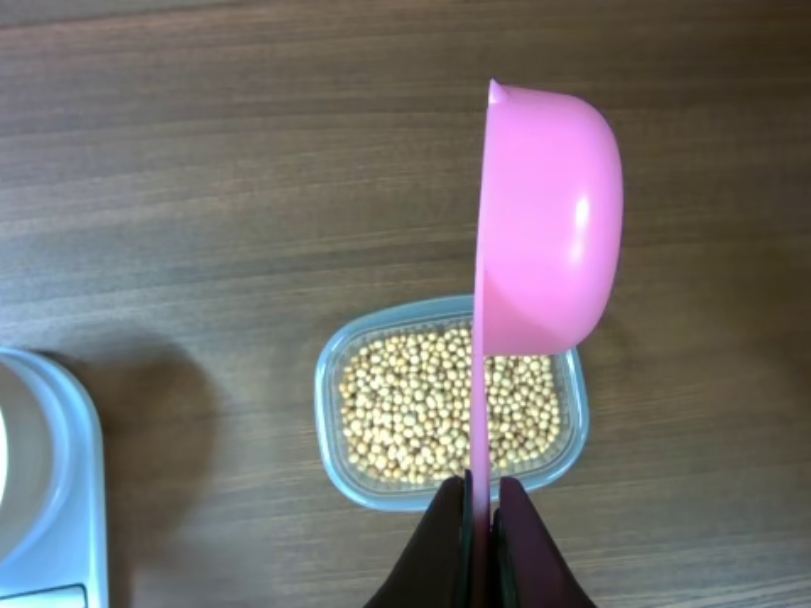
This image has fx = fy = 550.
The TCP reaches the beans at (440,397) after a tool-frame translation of 1 inch left, 5 inches down and 9 inches forward.
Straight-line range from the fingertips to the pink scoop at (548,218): 2 inches.
